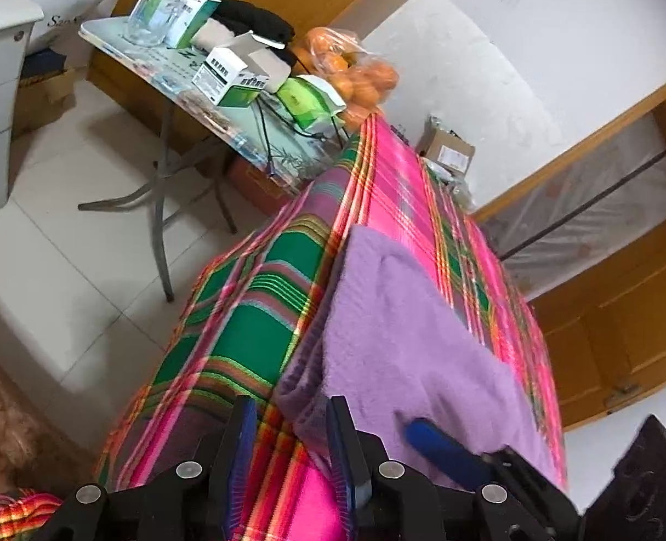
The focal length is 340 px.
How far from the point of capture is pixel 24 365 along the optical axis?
49.7cm

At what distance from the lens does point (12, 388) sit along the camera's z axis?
0.255m

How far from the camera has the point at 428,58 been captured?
4.095ft

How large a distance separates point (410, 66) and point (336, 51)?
0.767 meters

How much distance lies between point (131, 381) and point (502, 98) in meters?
1.729

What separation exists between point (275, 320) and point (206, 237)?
0.983m

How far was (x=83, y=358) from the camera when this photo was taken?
24.20 inches

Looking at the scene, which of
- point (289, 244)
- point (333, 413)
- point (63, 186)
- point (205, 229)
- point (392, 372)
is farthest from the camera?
point (205, 229)

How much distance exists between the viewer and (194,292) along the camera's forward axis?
10.63 inches

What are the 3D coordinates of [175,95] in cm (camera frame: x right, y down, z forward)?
(-23.2, -28.3, 43.5)

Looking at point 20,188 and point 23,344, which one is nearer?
point 23,344

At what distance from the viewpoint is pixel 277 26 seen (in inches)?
23.30

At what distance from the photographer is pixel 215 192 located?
1080 mm

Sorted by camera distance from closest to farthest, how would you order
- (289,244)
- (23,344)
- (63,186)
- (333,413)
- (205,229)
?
1. (333,413)
2. (289,244)
3. (23,344)
4. (63,186)
5. (205,229)

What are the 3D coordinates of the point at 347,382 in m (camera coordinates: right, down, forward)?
(0.008, 0.053, 0.154)

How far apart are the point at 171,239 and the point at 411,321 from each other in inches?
36.78

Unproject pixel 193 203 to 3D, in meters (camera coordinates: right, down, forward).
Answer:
(-0.474, -0.244, 1.090)

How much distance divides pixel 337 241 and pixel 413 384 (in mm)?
119

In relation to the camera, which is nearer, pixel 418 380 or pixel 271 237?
pixel 418 380

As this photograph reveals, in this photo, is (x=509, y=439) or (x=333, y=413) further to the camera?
(x=509, y=439)

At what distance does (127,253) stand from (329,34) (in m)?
0.804

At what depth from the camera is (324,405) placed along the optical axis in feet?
0.459

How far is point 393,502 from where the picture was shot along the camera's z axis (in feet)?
0.216
